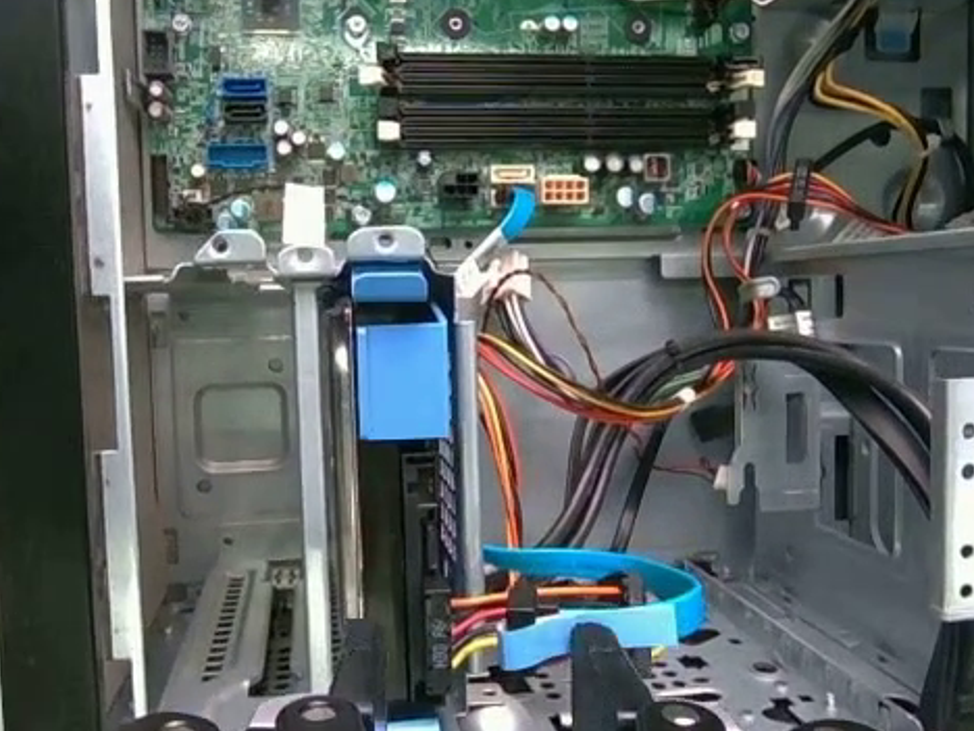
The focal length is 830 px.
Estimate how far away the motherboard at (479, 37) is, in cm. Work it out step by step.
Actual size ≈ 25.0 cm
Opposite edges: (142, 37), (752, 37)
Size in the image = 752 - 142 = 610 px
Distance from the camera = focal length · actual size / size in the image = 830 · 25.0 / 610 = 34.0 cm
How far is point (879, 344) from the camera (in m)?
0.28
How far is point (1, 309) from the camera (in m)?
0.16
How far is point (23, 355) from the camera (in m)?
0.17
